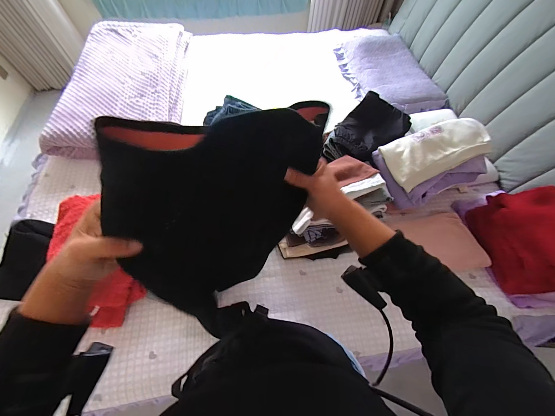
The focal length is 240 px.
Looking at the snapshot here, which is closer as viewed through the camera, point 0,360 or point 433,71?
point 0,360

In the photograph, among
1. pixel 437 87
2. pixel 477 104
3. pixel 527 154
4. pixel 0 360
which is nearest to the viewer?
pixel 0 360

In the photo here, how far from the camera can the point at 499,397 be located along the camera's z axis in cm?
22.1

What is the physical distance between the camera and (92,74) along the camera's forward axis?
4.048 ft

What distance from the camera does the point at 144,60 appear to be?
1316mm

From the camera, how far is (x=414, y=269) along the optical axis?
32.2 centimetres

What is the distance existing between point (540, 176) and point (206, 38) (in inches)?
77.61

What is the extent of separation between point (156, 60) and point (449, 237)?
168.9 cm

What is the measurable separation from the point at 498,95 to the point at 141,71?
70.37 inches

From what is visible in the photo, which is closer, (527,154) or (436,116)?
(527,154)

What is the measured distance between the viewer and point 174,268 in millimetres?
428

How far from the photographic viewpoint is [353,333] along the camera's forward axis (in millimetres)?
802

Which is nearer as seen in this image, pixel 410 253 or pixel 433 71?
pixel 410 253

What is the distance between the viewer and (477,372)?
9.58 inches

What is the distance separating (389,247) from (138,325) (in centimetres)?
84.8

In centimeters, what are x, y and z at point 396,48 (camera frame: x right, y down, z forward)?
(80.1, -108.0, 159.2)

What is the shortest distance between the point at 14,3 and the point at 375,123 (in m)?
2.687

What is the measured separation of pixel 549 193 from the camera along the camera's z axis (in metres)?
0.853

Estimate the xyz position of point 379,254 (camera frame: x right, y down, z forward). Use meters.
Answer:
(0.152, 0.069, 0.351)

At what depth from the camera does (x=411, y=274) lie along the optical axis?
1.066 ft

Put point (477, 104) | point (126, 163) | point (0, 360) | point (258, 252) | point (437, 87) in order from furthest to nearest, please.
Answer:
point (437, 87), point (477, 104), point (258, 252), point (0, 360), point (126, 163)

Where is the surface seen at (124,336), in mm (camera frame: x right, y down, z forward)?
(-506, 425, 780)

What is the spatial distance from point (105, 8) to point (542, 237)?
2.962 m
